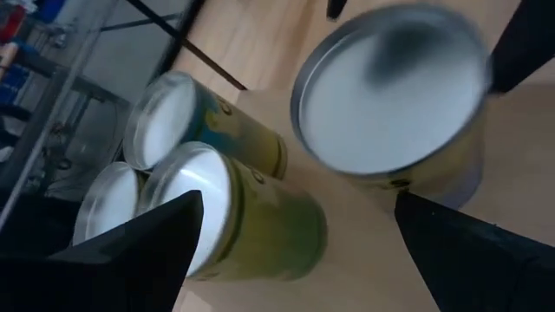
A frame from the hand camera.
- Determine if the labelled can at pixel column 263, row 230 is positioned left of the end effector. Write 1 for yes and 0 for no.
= 1
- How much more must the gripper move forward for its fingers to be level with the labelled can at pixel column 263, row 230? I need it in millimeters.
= 22
